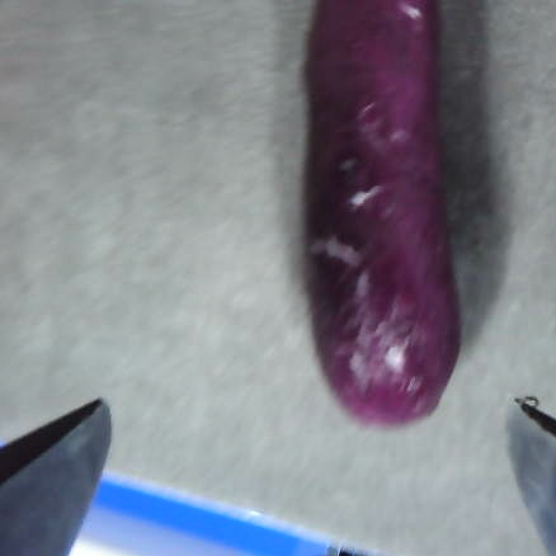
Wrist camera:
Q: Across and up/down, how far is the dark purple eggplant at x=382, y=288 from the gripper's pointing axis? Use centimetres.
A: 1.7 centimetres right; 2.6 centimetres up
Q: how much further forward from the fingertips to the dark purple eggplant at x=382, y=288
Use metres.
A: 0.015 metres
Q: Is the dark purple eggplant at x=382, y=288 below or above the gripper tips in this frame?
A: above
